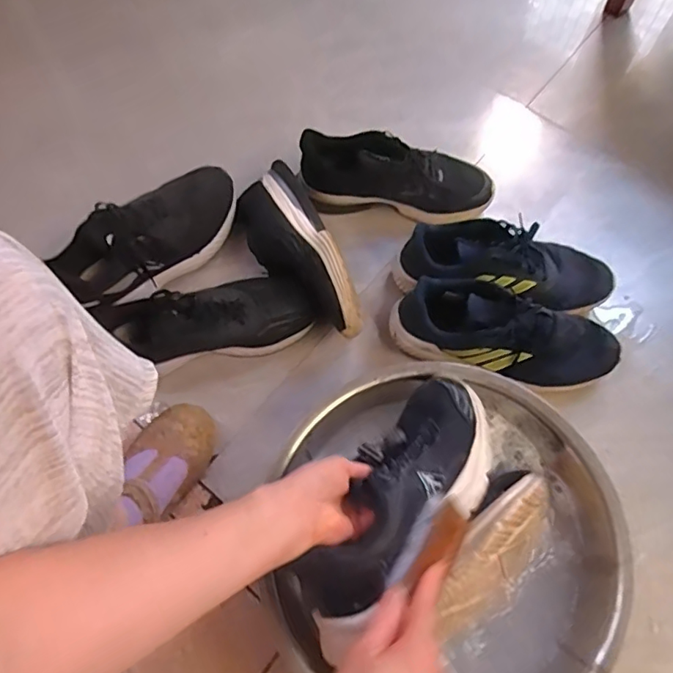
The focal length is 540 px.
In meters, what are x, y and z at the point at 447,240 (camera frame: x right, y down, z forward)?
(0.150, -0.130, 0.733)

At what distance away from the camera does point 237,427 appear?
2.425 ft

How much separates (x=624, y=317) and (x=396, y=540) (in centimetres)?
52.6

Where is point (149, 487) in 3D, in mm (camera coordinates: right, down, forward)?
(-220, 178, 637)

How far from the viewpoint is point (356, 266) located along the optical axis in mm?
818

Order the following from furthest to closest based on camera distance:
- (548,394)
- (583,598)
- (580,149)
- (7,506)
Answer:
(580,149) → (548,394) → (583,598) → (7,506)

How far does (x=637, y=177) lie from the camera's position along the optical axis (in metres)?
0.874

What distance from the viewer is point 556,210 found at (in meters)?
0.851

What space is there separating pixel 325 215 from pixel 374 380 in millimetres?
321

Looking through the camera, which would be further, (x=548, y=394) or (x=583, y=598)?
(x=548, y=394)

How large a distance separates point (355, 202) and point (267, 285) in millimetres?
195

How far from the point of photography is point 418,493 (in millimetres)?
486

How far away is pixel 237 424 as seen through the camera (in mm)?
740

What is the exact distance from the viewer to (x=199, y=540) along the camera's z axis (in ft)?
1.220

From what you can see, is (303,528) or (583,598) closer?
(303,528)

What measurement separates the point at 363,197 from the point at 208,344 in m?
0.320

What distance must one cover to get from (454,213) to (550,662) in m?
0.589

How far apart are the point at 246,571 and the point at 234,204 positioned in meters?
0.558

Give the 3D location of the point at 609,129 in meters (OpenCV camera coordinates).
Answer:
(0.463, -0.351, 0.918)

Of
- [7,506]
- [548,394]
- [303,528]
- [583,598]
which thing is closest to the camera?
[7,506]

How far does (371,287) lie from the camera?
80.7 cm

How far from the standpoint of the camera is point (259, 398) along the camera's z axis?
0.751 meters

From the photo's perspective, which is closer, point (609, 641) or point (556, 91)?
point (609, 641)
